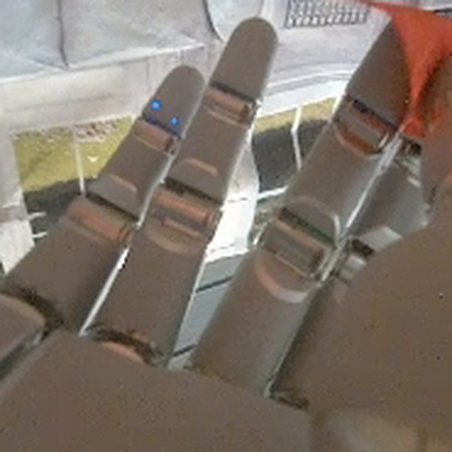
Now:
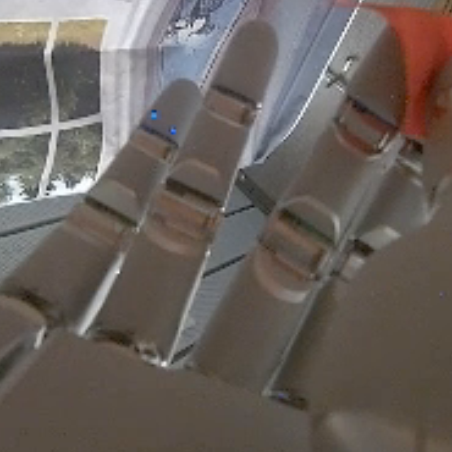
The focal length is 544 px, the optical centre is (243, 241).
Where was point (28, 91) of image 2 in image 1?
[279, 162]
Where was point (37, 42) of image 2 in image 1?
[288, 124]
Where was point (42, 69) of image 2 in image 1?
[291, 142]
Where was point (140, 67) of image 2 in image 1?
hidden
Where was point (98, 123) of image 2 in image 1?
hidden
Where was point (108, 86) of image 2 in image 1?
hidden
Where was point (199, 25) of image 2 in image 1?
hidden
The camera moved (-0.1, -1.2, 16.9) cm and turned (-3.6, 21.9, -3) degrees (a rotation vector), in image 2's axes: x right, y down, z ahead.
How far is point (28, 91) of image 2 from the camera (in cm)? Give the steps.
Same point in image 1: (279, 162)
Lens distortion: small, but non-square pixels can throw off triangulation
Estimated depth ≈ 63.8 cm
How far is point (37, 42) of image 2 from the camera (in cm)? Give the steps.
Same point in image 1: (288, 124)
Lens distortion: small, but non-square pixels can throw off triangulation
Estimated depth ≈ 62.7 cm
